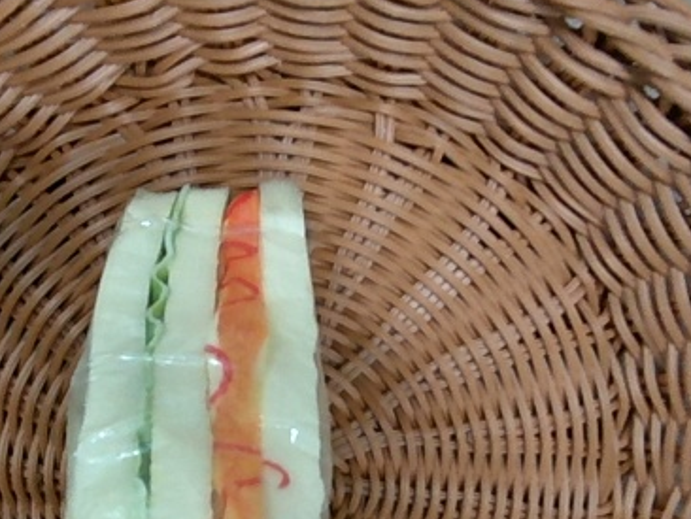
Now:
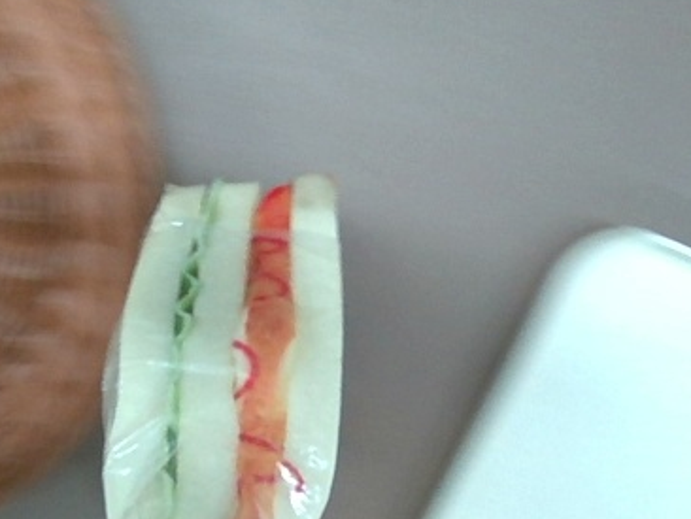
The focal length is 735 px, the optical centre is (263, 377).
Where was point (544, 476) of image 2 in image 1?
out of view
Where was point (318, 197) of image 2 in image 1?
moved
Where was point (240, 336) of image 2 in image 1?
moved
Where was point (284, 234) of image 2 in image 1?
moved
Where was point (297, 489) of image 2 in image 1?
moved
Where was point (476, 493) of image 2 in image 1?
out of view
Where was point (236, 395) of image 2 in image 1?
moved
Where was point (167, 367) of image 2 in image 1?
moved
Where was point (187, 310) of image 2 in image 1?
moved
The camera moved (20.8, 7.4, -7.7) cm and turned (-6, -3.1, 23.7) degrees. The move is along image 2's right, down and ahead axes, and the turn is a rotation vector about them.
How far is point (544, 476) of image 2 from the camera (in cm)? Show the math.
Match in image 1: out of view, so can't triangulate
Depth by eye ≈ 36.1 cm
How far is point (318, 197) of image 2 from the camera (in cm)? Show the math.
Match in image 1: it moved, so can't triangulate
Depth by eye ≈ 18.0 cm
